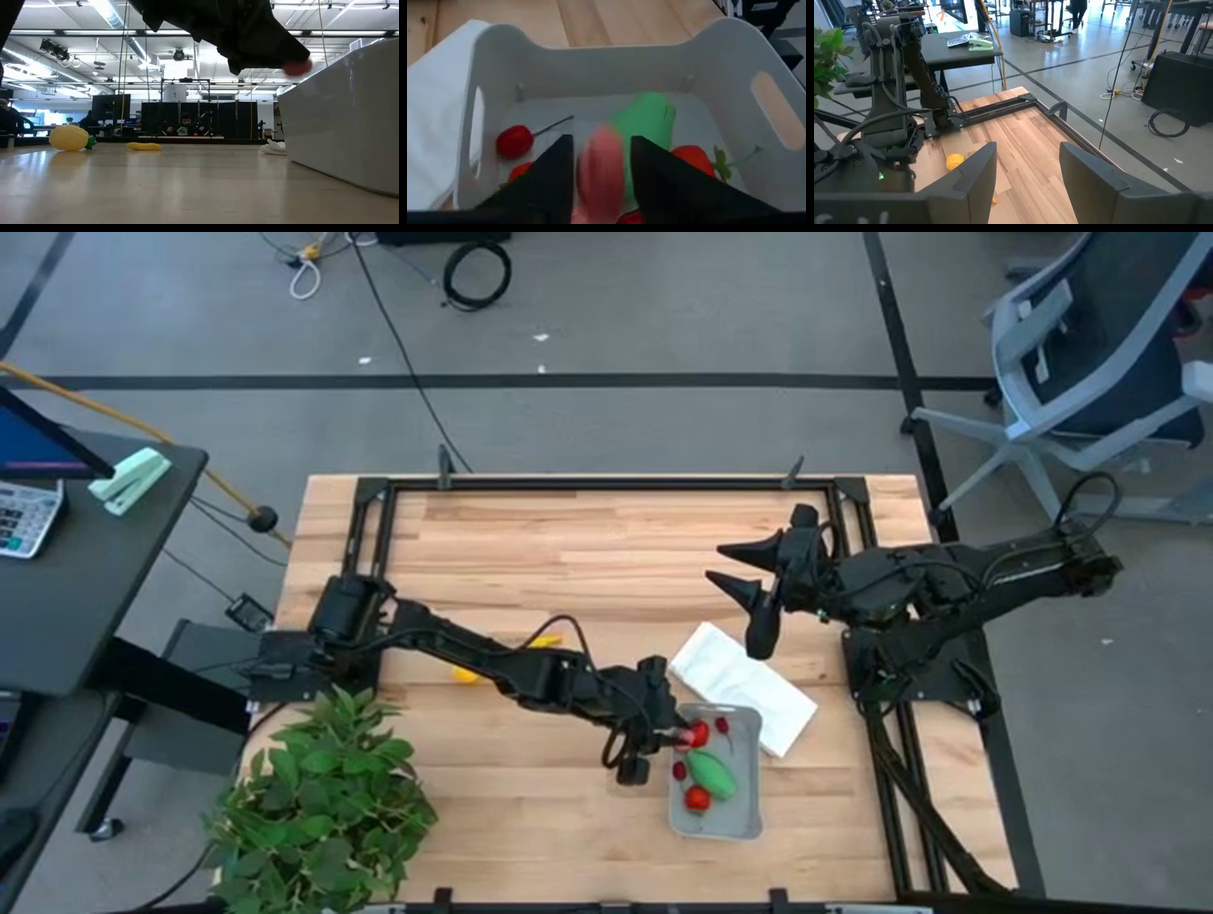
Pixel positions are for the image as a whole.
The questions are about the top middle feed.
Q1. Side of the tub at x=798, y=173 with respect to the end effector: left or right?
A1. Right

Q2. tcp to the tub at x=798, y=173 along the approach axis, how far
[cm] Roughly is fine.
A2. Around 6 centimetres

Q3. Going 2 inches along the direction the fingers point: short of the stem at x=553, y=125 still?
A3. Yep

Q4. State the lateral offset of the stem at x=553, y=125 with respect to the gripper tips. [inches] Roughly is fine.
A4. 1 inch left

